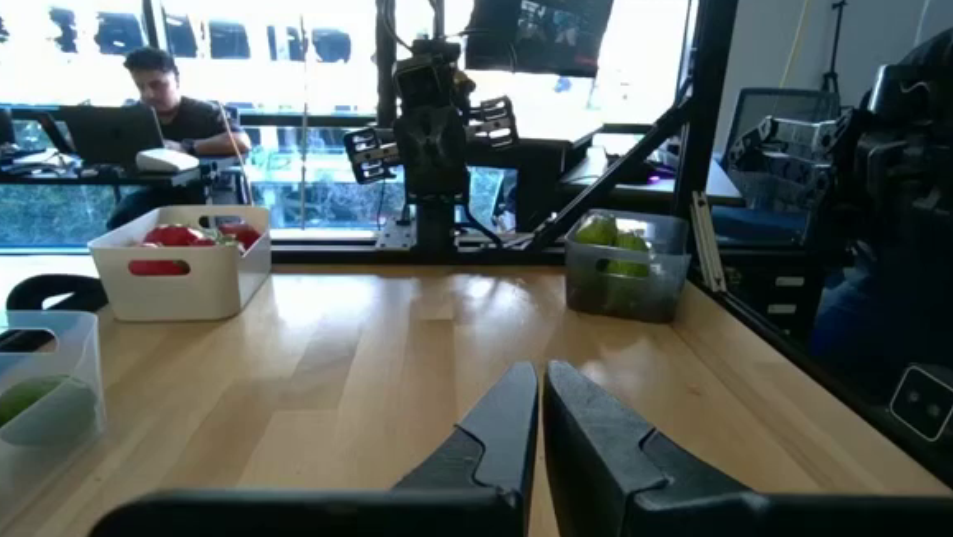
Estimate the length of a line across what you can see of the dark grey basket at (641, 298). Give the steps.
True span ≈ 13.0 cm
Opposite edges: (566, 259), (686, 272)
Span in the image = sqrt((686 - 566)^2 + (272 - 259)^2) = 121 px
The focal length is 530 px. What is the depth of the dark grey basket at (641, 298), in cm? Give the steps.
Distance = focal length * true span / span in the image = 530 * 13.0 / 121 = 56.9 cm
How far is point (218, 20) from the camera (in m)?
3.135
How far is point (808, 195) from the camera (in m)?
0.820
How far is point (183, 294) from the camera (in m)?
0.550
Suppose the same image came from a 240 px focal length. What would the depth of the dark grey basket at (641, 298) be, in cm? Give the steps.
Distance = focal length * true span / span in the image = 240 * 13.0 / 121 = 25.8 cm
